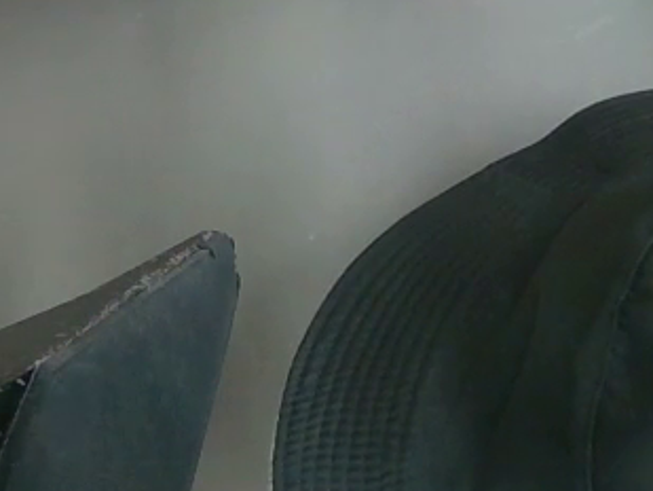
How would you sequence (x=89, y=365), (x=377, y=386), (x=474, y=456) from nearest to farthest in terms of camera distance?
(x=89, y=365) → (x=474, y=456) → (x=377, y=386)

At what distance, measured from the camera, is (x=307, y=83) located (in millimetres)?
427

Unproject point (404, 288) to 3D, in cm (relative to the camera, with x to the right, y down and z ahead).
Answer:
(2.7, 1.4, 28.4)

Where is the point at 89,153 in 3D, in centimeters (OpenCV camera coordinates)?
(-11.1, -4.5, 41.5)

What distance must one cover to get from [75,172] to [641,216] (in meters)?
0.29

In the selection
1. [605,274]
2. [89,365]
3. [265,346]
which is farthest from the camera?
[265,346]

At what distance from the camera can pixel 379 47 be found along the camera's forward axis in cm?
43.4

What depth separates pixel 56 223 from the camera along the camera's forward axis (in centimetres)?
40.6

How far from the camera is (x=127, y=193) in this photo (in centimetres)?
41.0

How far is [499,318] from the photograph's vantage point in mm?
241

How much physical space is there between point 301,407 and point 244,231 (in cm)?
13.7

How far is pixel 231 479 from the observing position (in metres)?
0.38

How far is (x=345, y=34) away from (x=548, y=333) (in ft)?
0.88

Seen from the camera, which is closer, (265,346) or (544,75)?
(265,346)

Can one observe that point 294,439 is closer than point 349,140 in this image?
Yes

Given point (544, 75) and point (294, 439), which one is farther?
point (544, 75)

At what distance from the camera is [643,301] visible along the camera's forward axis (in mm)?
180

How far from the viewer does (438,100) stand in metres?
0.43

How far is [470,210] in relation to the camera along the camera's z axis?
289 mm

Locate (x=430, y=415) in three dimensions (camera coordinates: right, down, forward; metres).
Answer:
(0.032, 0.051, 0.255)

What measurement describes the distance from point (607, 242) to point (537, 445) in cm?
5.2

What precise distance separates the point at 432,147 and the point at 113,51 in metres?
0.17
